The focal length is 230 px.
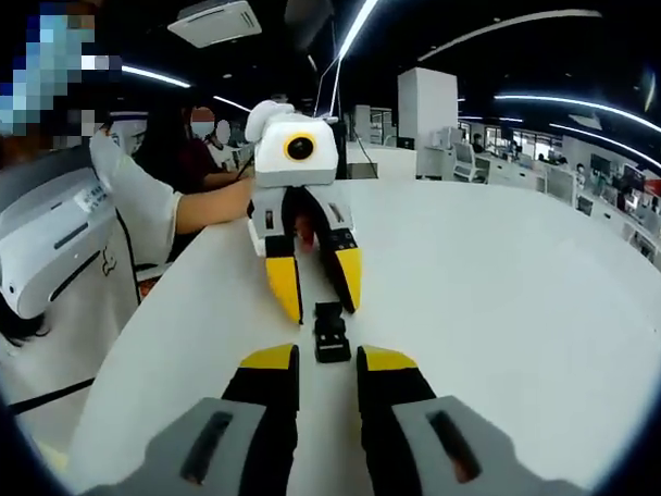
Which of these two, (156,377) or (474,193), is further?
(474,193)

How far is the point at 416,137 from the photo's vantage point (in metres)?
4.09

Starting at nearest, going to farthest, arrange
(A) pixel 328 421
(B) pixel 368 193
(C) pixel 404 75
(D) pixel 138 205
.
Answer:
1. (A) pixel 328 421
2. (D) pixel 138 205
3. (B) pixel 368 193
4. (C) pixel 404 75

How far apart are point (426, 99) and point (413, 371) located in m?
5.13

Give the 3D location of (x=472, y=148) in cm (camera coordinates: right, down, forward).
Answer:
(201.8, -141.8, 258.8)

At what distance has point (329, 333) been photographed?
0.14m

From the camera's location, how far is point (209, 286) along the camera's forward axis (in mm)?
198

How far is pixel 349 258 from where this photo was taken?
0.18 m

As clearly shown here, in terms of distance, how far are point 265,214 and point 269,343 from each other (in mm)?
103

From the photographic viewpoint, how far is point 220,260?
242mm

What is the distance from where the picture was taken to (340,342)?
0.14 meters

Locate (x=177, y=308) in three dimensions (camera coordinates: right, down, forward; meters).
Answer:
(-0.137, 0.054, 0.168)

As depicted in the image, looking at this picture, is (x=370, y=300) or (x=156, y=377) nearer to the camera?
(x=156, y=377)

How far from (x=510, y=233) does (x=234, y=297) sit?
38.8 centimetres

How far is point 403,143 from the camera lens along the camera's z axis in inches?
179.95

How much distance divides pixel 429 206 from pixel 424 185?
19.2 cm

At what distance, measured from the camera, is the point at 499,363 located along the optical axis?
10.5 cm

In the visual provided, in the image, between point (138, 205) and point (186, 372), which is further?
point (138, 205)

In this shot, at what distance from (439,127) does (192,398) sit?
5160 millimetres

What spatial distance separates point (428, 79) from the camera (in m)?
3.49

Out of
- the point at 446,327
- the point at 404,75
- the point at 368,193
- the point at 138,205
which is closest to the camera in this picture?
the point at 446,327

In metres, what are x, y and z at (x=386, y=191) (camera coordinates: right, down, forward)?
(0.124, -0.124, 0.488)

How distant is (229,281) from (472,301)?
22.2 cm
